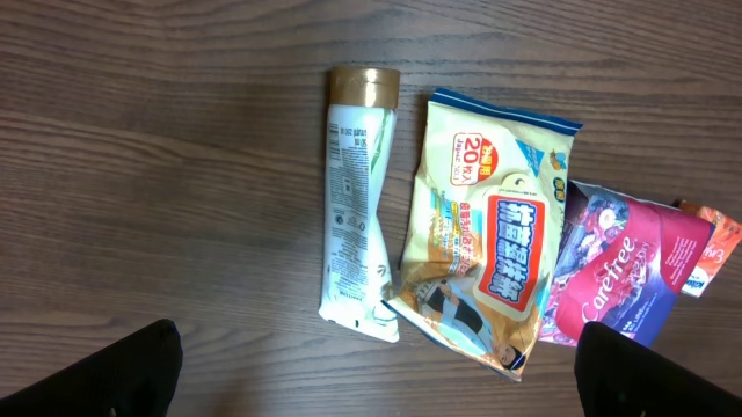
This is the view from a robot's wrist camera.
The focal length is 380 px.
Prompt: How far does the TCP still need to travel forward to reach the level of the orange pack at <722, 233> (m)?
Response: 0.211 meters or so.

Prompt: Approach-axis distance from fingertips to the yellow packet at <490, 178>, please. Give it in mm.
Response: 187 millimeters from the fingertips.

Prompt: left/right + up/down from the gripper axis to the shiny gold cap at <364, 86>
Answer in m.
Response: Move 0.005 meters to the left and 0.037 meters up.

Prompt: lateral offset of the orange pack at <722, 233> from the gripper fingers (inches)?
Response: Close to 12.0 inches to the right.

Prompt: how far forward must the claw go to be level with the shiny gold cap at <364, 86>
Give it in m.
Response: Looks like 0.184 meters.

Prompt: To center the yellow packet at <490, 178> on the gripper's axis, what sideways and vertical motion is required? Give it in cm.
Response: To line the gripper up with the yellow packet at <490, 178> in its own frame, it should move 8.7 centimeters to the right and 2.9 centimeters down.

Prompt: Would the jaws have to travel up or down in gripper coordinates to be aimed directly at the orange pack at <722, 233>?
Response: To aim directly at the orange pack at <722, 233>, the end effector must shift, in its own frame, down.

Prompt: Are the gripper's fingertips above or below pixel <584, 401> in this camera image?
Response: The gripper's fingertips appear above pixel <584, 401> in the camera image.

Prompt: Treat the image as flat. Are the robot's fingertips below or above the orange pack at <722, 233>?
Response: In the image, the robot's fingertips are below the orange pack at <722, 233>.

